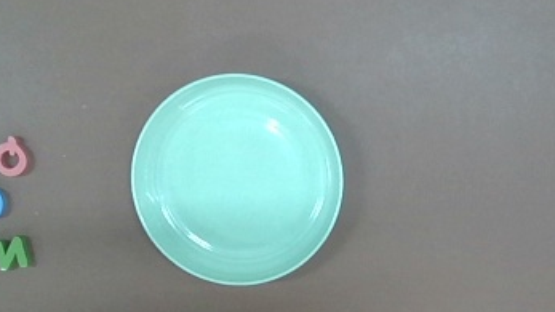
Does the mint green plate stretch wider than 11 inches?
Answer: No.
